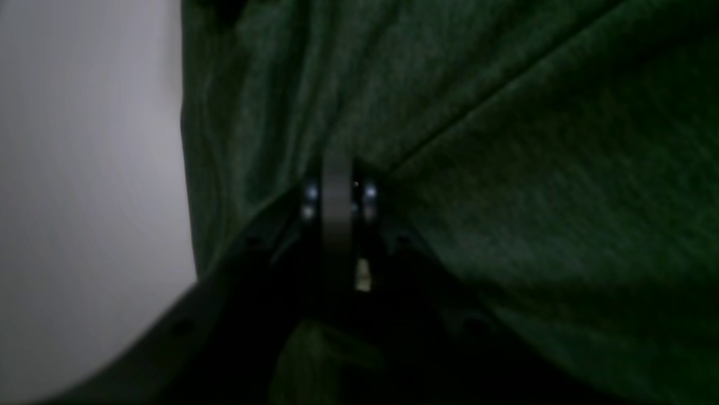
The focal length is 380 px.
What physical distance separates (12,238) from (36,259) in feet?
0.091

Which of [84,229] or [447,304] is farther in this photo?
[84,229]

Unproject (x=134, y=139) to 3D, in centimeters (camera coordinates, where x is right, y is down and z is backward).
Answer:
(-9.3, -2.6, -14.9)

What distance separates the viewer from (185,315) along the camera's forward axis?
64mm

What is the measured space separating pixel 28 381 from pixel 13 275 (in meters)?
0.054

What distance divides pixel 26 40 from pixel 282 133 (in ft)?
0.590

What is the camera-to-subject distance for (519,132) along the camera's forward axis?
10.7cm

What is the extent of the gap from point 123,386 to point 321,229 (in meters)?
0.057

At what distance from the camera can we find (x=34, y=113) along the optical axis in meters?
0.185

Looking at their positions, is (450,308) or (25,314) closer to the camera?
(450,308)

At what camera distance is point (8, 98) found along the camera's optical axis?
0.199m

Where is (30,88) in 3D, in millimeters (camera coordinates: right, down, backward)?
(-178, -62, -189)

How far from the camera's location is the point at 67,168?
0.168 m

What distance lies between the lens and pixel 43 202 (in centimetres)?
17.5

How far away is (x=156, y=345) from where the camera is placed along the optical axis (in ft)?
0.186

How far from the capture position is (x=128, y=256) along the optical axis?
145 millimetres

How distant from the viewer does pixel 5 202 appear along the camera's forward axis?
0.630 feet

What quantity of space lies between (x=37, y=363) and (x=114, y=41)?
0.155 meters

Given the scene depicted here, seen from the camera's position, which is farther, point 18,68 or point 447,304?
point 18,68

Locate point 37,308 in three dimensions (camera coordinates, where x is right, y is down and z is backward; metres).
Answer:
(-0.157, 0.052, -0.171)
